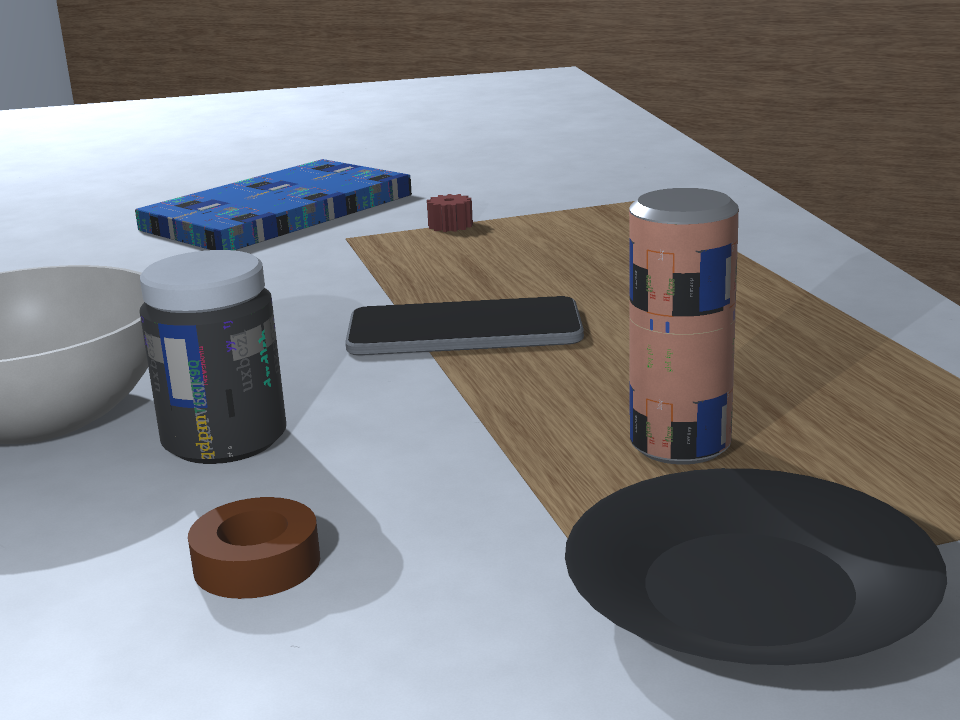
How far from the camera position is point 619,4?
3.458 meters

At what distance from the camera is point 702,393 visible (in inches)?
24.51

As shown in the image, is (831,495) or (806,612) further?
(831,495)

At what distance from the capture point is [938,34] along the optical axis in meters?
3.141

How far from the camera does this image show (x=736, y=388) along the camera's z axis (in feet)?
2.385

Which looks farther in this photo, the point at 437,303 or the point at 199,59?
the point at 199,59

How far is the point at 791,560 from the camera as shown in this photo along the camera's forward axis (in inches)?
21.41

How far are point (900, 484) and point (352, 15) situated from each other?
3.450 meters

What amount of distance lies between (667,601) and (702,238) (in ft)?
0.578

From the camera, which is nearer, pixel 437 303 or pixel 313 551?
pixel 313 551

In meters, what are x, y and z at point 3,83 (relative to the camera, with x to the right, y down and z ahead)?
(-1.572, -0.912, 4.115)

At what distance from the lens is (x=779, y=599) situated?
517 millimetres

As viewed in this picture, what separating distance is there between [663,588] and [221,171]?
904 millimetres

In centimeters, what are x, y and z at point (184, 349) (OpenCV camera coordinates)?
(-15.1, -0.5, 63.9)

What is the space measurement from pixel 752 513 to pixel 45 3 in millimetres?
4201

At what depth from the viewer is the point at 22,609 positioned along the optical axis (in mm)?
546

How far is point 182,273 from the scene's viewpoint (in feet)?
2.127
